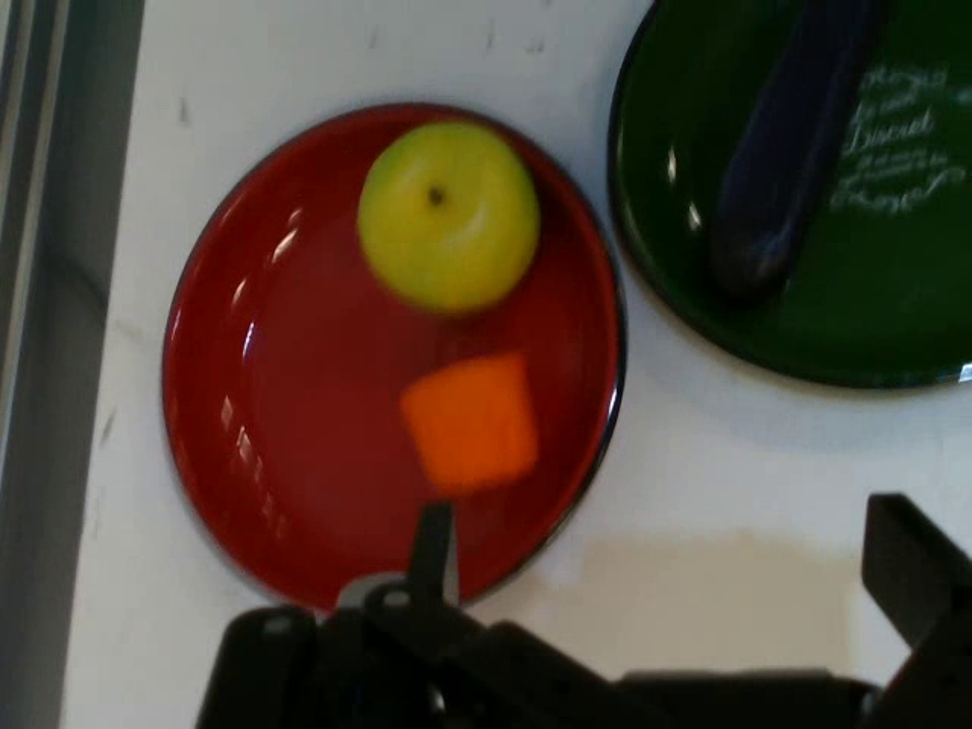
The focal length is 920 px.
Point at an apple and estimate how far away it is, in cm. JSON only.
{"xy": [447, 216], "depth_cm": 40.2}
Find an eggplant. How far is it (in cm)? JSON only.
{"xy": [790, 151], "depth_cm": 38.4}
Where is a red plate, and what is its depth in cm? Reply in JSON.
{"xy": [258, 412], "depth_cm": 48.9}
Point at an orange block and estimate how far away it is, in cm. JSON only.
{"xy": [471, 424], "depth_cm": 39.5}
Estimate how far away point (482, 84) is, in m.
0.483
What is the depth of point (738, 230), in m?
0.385
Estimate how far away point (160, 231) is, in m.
0.542
